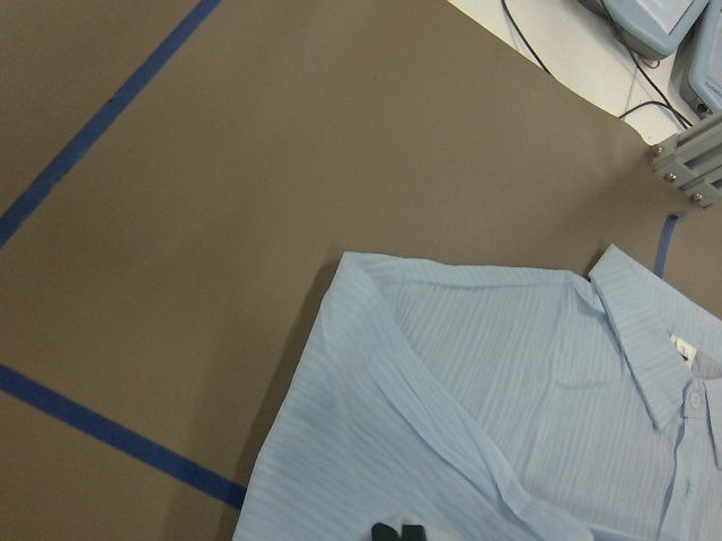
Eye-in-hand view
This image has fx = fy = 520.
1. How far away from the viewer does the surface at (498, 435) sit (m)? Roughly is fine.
About 0.33 m.
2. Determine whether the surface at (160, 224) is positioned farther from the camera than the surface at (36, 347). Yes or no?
yes
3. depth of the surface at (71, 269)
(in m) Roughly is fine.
The depth is 0.27 m.
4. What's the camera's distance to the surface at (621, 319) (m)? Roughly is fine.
Close to 0.39 m.
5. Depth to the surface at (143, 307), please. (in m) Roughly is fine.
I'd say 0.28 m.
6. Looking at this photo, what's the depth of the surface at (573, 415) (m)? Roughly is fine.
Close to 0.35 m.
